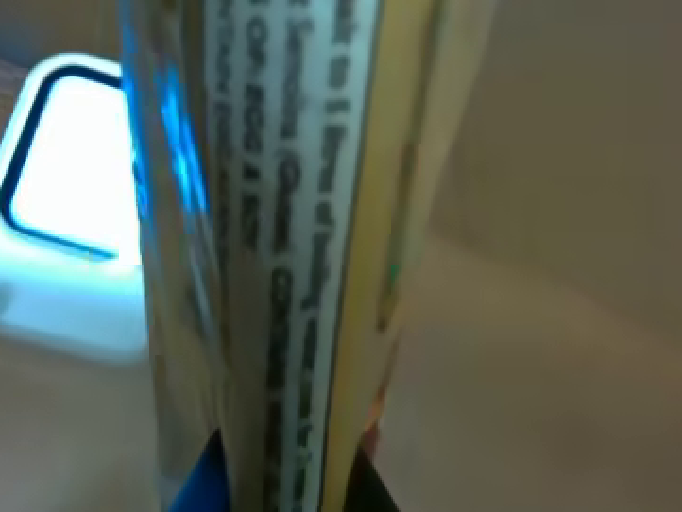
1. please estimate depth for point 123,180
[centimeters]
26.8
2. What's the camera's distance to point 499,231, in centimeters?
41.3
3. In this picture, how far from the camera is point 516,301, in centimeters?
41.7
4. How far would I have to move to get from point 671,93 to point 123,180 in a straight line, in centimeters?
26.4
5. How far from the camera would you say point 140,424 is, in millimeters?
295
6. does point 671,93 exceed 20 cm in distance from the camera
Yes.
